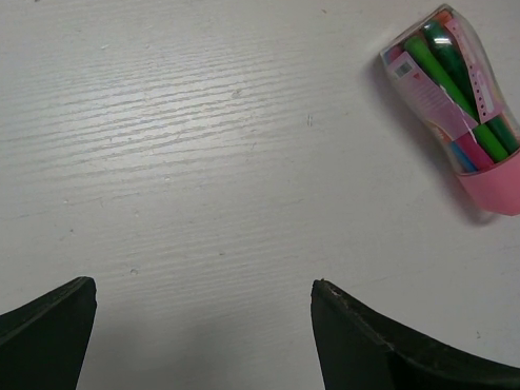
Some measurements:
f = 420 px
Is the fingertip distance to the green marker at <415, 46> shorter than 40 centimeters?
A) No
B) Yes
B)
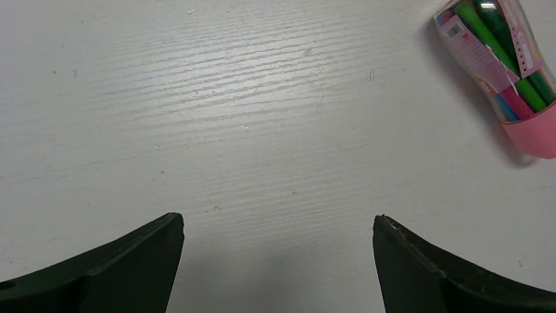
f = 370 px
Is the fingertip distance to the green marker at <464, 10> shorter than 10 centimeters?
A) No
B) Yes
A)
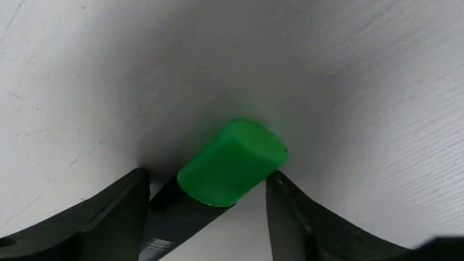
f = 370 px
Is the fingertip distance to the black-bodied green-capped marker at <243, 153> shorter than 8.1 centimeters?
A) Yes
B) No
A)
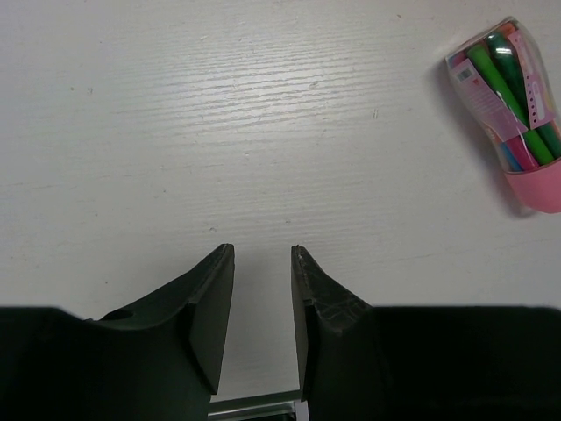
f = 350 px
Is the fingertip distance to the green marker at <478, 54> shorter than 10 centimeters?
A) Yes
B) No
B)
